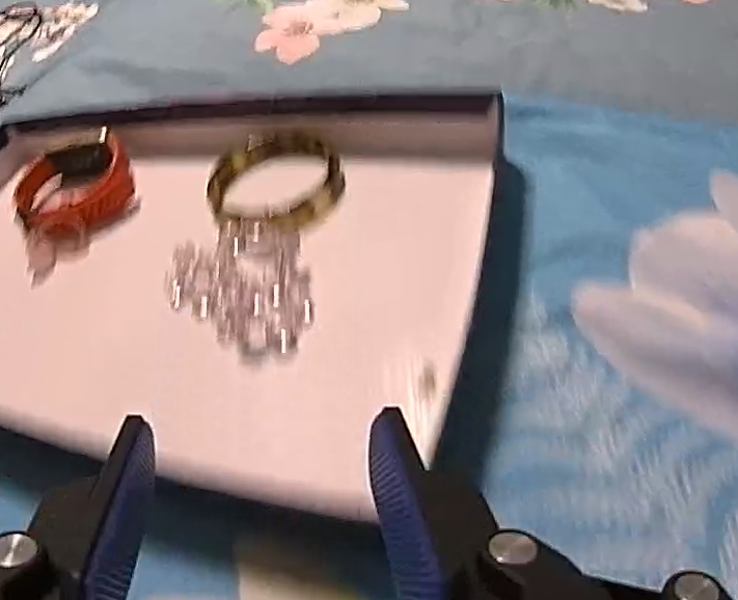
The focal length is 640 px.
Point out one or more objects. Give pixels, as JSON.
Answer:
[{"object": "clear bead bracelet", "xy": [243, 300]}, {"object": "orange smartwatch", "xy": [74, 190]}, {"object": "tortoiseshell bangle", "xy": [276, 179]}]

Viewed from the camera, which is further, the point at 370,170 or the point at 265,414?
the point at 370,170

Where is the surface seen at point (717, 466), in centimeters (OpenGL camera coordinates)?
(10.7, -5.0, -16.7)

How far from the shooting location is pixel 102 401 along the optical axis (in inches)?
8.71

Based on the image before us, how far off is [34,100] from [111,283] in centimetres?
41.7

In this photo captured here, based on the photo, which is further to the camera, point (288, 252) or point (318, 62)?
point (318, 62)

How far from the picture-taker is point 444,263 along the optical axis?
0.785 ft

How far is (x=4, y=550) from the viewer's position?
0.225ft

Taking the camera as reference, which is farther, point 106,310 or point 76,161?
point 76,161

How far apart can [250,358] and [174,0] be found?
51.9 centimetres

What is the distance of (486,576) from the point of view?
0.256ft

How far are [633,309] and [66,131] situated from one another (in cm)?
31.3

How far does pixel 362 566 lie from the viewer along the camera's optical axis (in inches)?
6.63

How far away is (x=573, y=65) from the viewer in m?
0.44

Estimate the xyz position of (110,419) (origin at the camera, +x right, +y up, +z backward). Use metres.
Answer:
(-0.093, -0.045, -0.215)

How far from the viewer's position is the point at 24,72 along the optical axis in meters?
0.75

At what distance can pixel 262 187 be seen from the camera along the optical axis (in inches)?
11.33

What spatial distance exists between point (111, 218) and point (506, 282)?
19.2 cm
